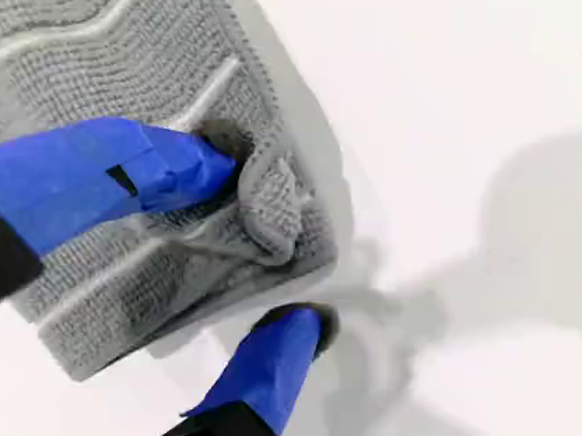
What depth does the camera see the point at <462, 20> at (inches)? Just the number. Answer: 5.1
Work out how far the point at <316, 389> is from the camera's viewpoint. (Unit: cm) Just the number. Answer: 17.1
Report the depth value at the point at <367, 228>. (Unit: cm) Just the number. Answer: 15.2
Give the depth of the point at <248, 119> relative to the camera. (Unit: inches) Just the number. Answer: 5.6
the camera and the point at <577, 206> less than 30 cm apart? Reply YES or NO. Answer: YES
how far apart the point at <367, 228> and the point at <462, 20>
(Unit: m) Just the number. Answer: 0.051
